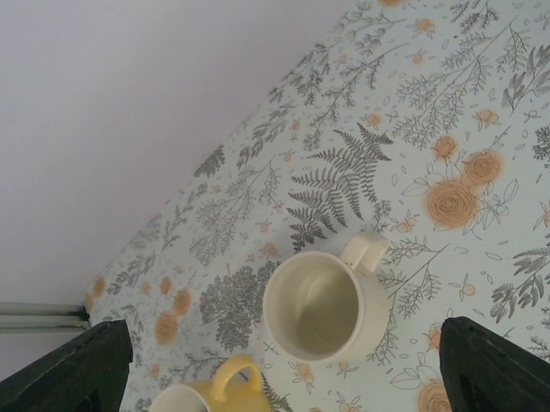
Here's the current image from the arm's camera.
depth reading for the yellow mug: 0.305 meters
the yellow mug L/R of the jaws: Left
remaining stroke from the fingertips to the handle at pixel 237,362: 0.154 meters
sideways alignment to the handle at pixel 237,362: 0.036 meters to the left
